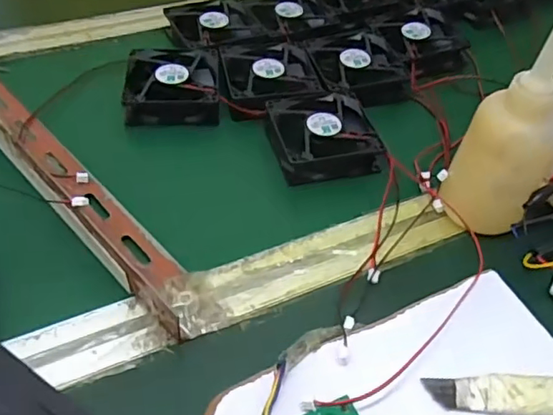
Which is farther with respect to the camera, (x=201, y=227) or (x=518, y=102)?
(x=201, y=227)

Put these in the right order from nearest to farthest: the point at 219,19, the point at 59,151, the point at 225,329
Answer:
the point at 225,329, the point at 59,151, the point at 219,19

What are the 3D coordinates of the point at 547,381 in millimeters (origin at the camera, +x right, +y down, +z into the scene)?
(153, 98, 318)

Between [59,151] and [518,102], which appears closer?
[518,102]

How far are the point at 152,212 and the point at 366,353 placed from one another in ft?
0.74

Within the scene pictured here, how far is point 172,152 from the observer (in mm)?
489

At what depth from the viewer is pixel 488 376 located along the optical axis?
0.32m

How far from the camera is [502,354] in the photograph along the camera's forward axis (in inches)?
13.06

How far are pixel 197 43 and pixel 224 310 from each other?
27.8cm

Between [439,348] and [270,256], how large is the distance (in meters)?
0.13

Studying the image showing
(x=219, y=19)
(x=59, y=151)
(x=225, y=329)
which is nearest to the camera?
(x=225, y=329)

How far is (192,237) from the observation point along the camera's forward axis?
0.49 meters

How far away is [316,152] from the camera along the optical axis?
443mm

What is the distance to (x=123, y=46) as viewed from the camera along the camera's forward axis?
0.56 metres

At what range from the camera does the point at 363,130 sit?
18.43 inches

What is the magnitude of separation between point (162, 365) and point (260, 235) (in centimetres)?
19.1

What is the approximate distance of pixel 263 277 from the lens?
1.257 ft

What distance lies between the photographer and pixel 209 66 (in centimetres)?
51.7

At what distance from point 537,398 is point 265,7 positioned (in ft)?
1.45

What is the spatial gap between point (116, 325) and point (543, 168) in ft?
0.97

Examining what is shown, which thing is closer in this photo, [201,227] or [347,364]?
[347,364]

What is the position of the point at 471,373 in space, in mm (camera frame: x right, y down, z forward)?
(111, 94, 321)

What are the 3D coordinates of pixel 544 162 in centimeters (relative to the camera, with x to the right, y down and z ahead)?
(17.7, -3.0, 37.4)
